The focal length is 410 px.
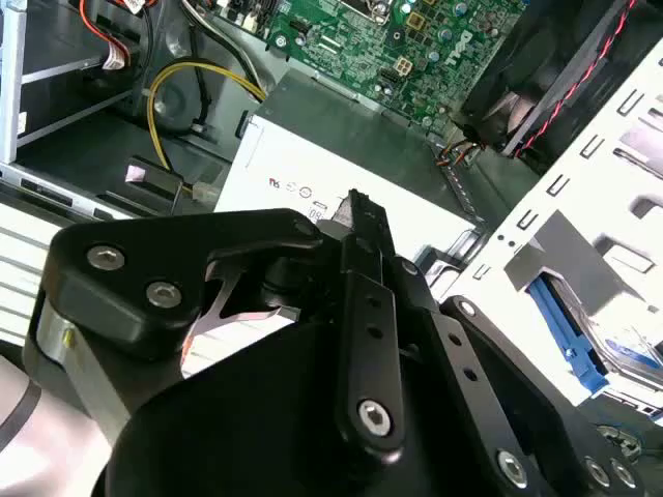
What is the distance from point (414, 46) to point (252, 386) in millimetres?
303

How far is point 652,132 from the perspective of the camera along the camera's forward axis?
337 mm

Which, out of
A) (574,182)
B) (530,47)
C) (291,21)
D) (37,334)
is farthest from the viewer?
(291,21)

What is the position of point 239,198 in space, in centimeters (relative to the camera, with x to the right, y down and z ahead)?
(-4.9, -2.6, 22.4)

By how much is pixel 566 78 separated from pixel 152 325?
7.71 inches

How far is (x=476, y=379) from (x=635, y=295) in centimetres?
25.3

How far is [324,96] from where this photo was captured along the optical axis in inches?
12.03

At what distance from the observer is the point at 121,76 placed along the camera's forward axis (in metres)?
0.30

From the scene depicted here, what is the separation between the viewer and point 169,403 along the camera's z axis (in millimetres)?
63

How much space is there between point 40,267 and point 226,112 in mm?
187

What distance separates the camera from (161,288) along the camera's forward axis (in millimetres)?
77

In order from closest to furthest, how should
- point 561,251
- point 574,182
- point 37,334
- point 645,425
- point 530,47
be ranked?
point 37,334, point 574,182, point 530,47, point 561,251, point 645,425

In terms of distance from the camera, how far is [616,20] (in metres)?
0.17

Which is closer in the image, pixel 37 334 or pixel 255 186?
pixel 37 334

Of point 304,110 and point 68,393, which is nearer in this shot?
point 68,393

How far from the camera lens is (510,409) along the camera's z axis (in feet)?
0.32

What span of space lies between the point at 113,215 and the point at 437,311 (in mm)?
187

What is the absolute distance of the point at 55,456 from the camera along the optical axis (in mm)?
395

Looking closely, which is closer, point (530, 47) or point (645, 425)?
point (530, 47)

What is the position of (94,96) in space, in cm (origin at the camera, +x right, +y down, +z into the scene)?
(-16.2, -10.2, 28.0)

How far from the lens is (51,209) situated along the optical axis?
222 millimetres

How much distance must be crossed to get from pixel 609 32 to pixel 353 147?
0.413ft

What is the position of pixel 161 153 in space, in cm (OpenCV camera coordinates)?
(-12.1, -6.6, 29.3)
